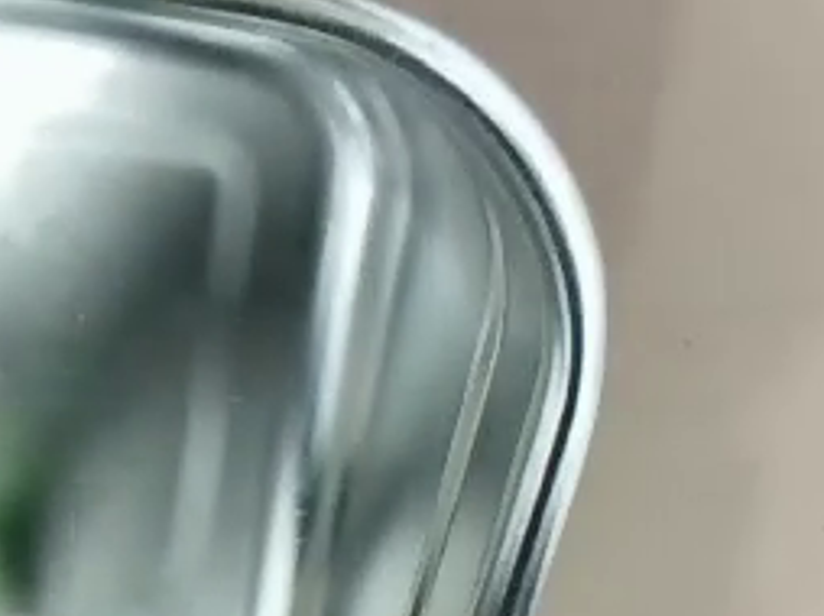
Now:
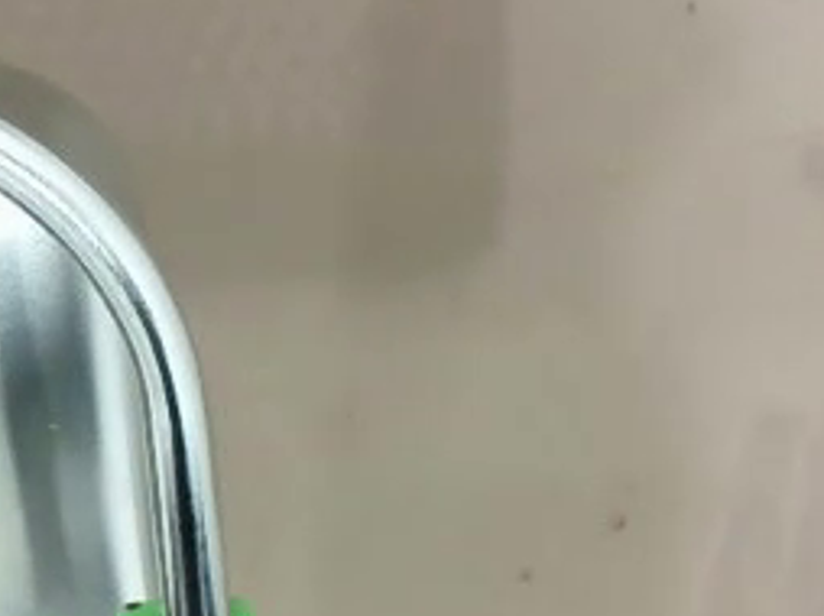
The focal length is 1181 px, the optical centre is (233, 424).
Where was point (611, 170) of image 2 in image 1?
[794, 310]
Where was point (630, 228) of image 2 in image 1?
[802, 403]
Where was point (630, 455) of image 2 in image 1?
out of view
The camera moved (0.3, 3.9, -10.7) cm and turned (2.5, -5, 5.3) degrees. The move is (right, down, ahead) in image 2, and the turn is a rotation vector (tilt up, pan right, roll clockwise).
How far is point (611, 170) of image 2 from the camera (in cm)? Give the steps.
Same point in image 1: (794, 310)
Lens distortion: too large to triangulate
Depth ≈ 24.6 cm
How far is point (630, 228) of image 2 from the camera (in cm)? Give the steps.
Same point in image 1: (802, 403)
Lens distortion: too large to triangulate
Depth ≈ 25.1 cm
